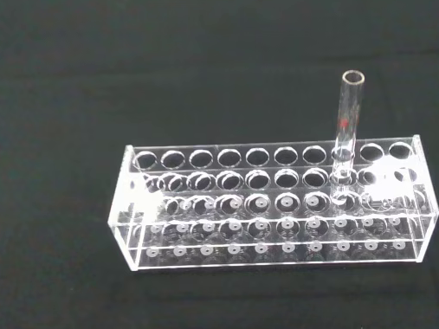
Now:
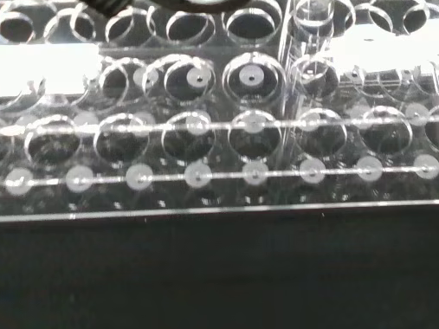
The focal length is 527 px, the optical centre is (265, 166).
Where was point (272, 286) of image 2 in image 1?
[324, 298]
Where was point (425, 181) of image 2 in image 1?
[398, 250]
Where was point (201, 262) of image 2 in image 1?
[290, 287]
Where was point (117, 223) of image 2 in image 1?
[249, 268]
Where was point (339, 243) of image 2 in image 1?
[356, 279]
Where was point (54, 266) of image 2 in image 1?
[222, 287]
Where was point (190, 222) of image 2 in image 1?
[284, 269]
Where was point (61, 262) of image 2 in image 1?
[225, 285]
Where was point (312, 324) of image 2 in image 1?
[343, 315]
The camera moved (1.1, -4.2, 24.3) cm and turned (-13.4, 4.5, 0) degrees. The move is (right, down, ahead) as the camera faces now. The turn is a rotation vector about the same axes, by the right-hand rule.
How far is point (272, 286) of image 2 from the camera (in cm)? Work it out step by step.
In image 1: (324, 298)
Lens distortion: small
Corrected for the turn = (324, 298) rotated by (13.4, -4.5, 0) degrees = (281, 172)
Disparity in y = 172 − 286 = -114 px
Pixels from centre = 172 − 166 = 6 px
Depth = (focal length × move down − pixels from centre × move ahead) / disparity = (527 × (-4.2) − 6 × 24.3) / (-114) = (-2213.4 − 145.8) / (-114) = -2359.2 / (-114) = 20.7 cm
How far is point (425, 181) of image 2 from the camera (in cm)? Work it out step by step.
In image 1: (398, 250)
Lens distortion: small
Corrected for the turn = (398, 250) rotated by (13.4, -4.5, 0) degrees = (354, 126)
Disparity in x = 354 − 425 = -71 px
Pixels from centre = 354 − 265 = 89 px
Depth = (focal length × move right − pixels from centre × move ahead) / disparity = (527 × 1.1 − 89 × 24.3) / (-71) = (579.7 − 2162.7) / (-71) = -1583 / (-71) = 22.3 cm
